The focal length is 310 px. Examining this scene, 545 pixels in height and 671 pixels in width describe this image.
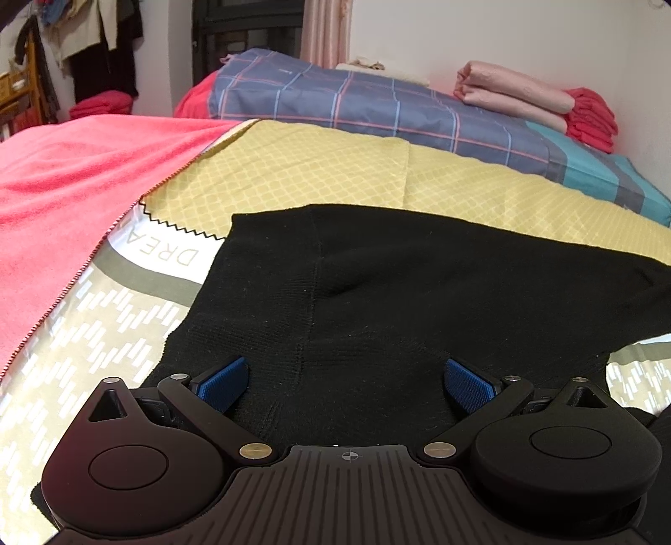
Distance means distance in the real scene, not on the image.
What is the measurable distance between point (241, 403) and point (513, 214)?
1.032 feet

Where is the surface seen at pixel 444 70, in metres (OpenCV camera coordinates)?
(0.440, -0.964, 1.117)

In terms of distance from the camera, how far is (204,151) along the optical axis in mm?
312

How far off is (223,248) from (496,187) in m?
0.304

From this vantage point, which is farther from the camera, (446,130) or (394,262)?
(446,130)

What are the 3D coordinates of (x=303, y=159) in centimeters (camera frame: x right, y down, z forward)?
(-4.6, -13.3, 31.4)

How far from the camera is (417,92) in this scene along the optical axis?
957 millimetres

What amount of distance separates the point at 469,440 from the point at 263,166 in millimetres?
306

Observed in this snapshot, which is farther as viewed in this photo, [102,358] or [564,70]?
[564,70]

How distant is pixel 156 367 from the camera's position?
0.136 m

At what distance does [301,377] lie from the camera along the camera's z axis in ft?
0.456

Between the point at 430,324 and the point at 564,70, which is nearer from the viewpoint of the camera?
the point at 430,324

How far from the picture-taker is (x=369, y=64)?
3.583 feet

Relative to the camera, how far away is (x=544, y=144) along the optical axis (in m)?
0.742

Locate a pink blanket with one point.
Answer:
(62,188)

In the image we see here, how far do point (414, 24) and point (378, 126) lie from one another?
80.0 cm

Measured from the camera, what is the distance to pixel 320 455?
61mm

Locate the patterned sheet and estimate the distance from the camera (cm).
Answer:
(105, 327), 15.1 cm

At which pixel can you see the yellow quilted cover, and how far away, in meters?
[294, 172], 0.295 meters

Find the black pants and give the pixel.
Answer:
(419, 293)

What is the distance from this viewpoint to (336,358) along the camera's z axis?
0.150m
